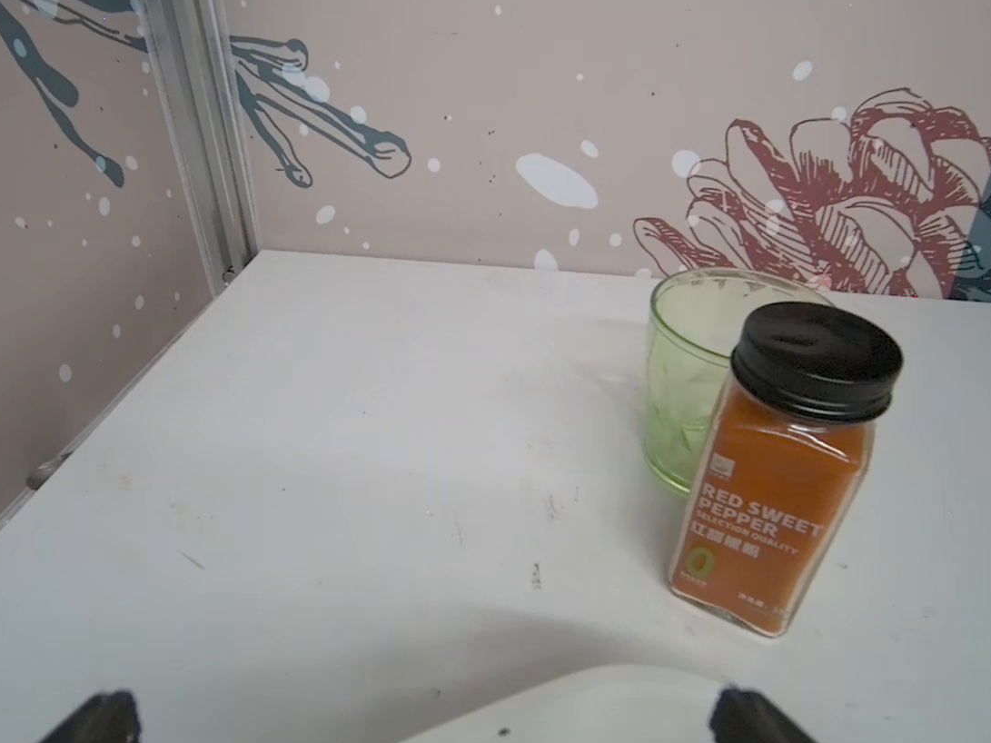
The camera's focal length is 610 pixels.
The spice jar is at a depth of 0.173 m.
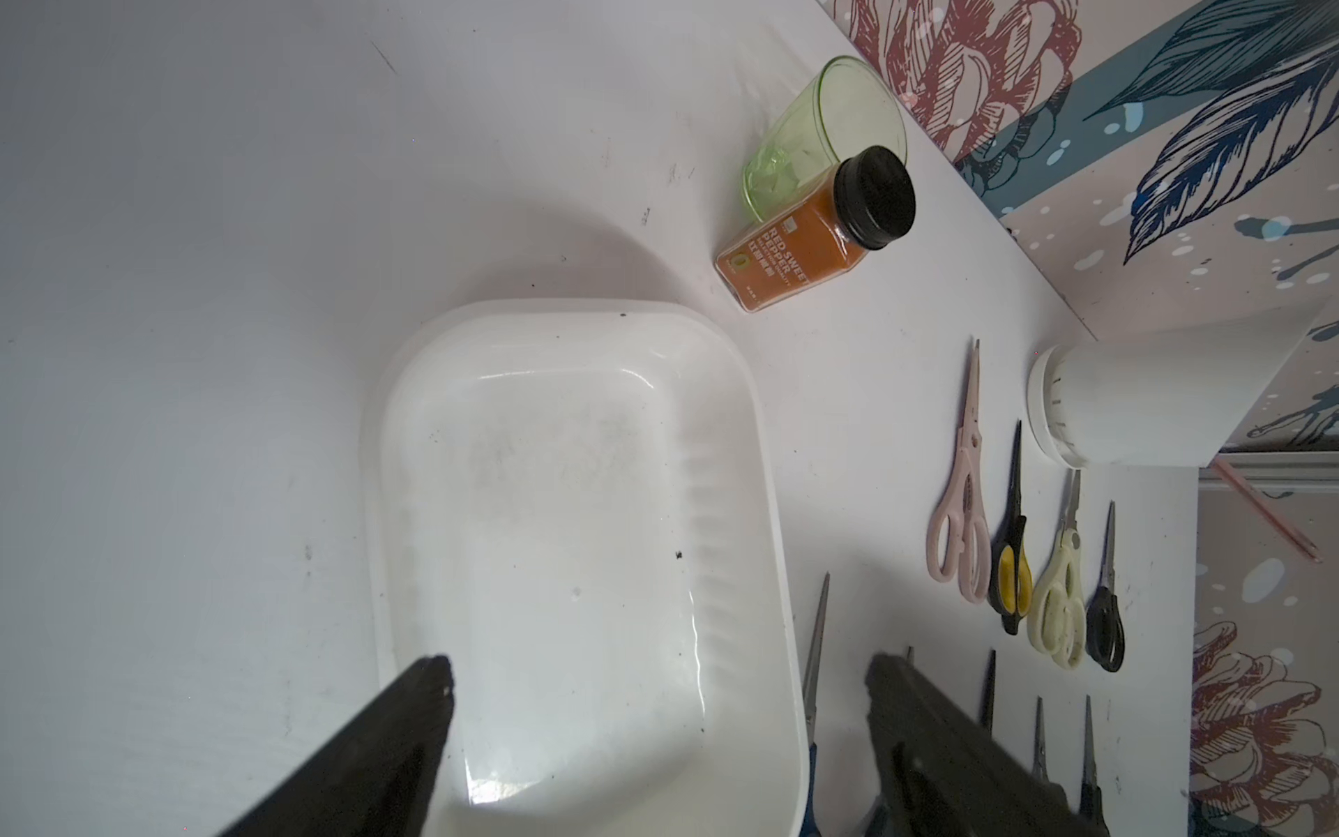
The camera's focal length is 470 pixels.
The spice jar is at a depth of 0.217 m.
